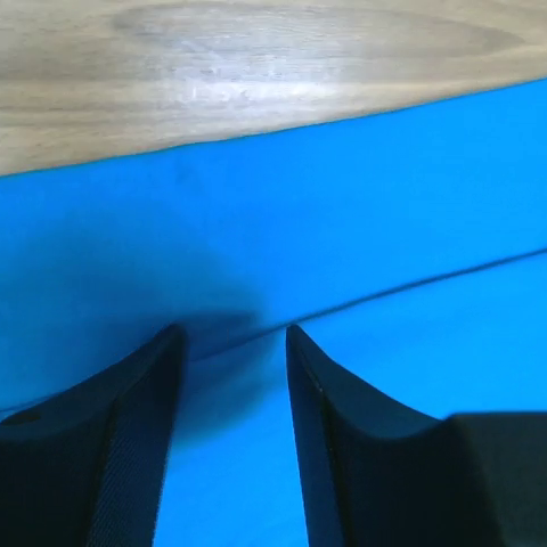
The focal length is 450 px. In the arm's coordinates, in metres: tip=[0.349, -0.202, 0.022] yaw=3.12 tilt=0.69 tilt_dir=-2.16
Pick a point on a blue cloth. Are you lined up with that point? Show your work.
Blue cloth: at (23, 282)
Where the gripper would land if lowered vertically: (220, 317)
Gap right in the picture ≈ -0.059 m
Gap up in the picture ≈ 0.022 m
Picture right, in the arm's axes = (cos(yaw), sin(yaw)) = (cos(3.12), sin(3.12)) = (-1.000, 0.022)
Picture up, in the arm's axes = (-sin(yaw), cos(yaw)) = (-0.022, -1.000)
Move = gap right · picture right + gap up · picture up = -0.059 · (-1.000, 0.022) + 0.022 · (-0.022, -1.000) = (0.059, -0.023) m
New position = tip + move = (0.349, -0.202) + (0.059, -0.023) = (0.408, -0.225) m
Distance to move = √(0.059² + (-0.023)²) = 0.063 m
Lined up (within 0.02 m)? 0.063 ≥ 0.02, so no
